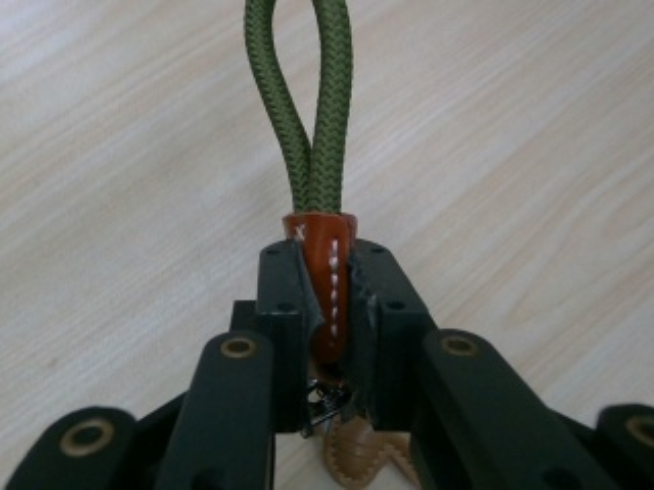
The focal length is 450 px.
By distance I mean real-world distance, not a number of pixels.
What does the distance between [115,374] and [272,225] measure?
71 millimetres

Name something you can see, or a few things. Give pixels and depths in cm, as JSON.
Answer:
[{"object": "red-brown leather wrap", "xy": [319, 233], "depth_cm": 9.8}]

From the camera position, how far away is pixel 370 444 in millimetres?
98

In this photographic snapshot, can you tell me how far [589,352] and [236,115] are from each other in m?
0.15

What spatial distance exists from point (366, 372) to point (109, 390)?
0.09 metres

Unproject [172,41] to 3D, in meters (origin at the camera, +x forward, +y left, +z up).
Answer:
(0.176, 0.063, 0.083)

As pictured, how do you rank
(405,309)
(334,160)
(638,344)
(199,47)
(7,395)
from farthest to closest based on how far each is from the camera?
(199,47) > (638,344) > (7,395) > (334,160) > (405,309)

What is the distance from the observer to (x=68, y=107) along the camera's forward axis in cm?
16.3

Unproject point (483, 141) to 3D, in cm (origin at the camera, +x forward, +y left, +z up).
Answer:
(17.2, -5.8, 3.9)

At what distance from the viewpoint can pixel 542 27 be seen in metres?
0.19

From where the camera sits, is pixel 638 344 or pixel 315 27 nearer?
pixel 638 344

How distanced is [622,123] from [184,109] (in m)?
0.17

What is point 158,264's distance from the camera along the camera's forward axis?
0.15m

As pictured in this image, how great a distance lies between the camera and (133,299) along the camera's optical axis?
143mm

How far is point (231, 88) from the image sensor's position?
6.73 inches

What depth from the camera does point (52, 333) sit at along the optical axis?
0.449 feet

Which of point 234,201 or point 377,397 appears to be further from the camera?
point 234,201

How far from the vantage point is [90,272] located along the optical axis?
0.473ft
